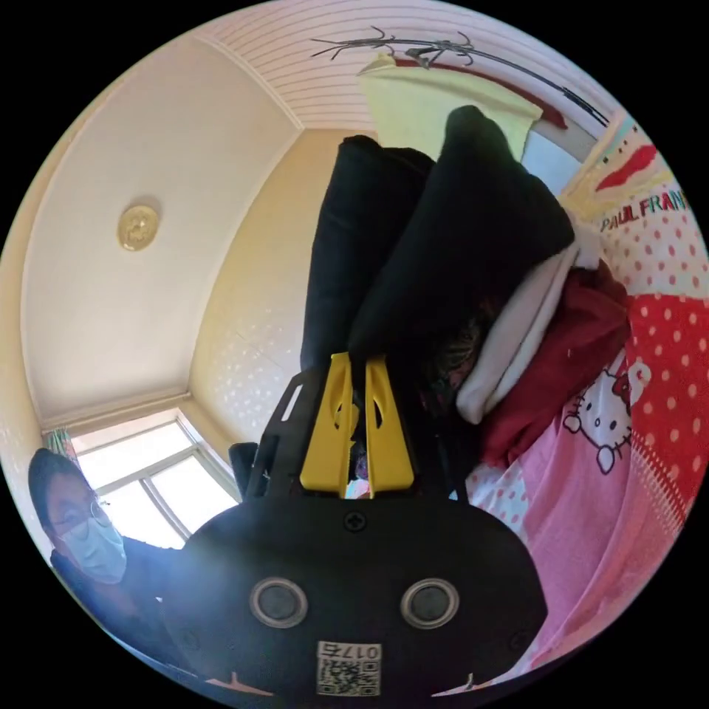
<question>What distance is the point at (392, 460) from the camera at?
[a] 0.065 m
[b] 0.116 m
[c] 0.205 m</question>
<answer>[a]</answer>
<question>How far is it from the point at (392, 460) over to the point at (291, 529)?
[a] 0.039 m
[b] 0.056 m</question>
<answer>[a]</answer>
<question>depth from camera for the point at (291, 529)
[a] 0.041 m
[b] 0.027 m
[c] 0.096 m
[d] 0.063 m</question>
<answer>[a]</answer>
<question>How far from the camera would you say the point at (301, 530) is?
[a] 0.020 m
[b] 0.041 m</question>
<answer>[b]</answer>
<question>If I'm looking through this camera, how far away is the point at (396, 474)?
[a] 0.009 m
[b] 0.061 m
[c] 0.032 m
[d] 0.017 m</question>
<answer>[b]</answer>
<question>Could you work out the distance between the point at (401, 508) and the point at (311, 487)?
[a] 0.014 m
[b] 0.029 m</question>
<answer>[b]</answer>
